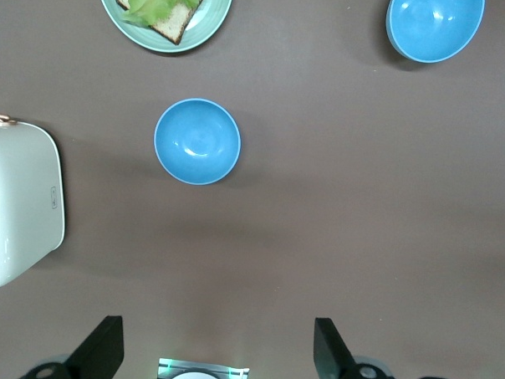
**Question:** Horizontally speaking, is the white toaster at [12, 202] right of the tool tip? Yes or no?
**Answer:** no

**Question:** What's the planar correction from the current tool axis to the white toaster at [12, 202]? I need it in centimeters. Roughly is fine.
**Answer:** Move the gripper 30 cm to the left and 4 cm up.

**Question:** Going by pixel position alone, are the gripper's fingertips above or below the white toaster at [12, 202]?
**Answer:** In the frame, the gripper's fingertips are below the white toaster at [12, 202].

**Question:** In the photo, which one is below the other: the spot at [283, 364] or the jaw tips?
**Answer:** In the photo, the spot at [283, 364] is below the jaw tips.

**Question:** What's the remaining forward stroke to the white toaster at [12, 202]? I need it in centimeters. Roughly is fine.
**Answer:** About 28 cm, forward only.

